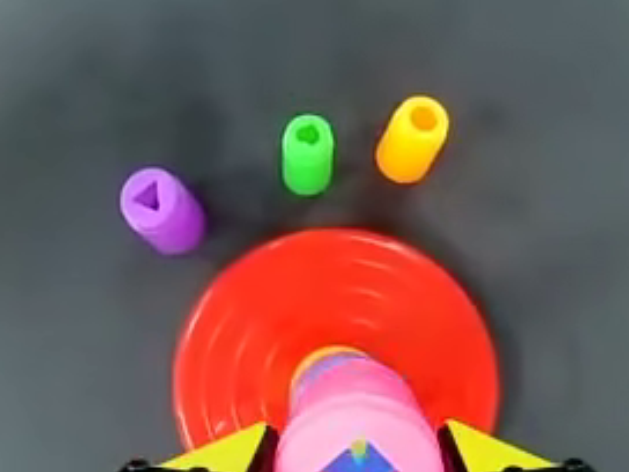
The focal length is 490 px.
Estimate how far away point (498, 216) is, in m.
0.287
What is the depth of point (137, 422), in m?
0.241
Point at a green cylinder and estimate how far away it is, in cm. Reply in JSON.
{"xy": [306, 151], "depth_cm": 22.6}
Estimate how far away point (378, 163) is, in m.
0.284
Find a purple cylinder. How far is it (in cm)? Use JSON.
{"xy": [163, 211], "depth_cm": 21.2}
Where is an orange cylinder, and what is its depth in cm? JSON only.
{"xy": [415, 135], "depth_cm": 23.4}
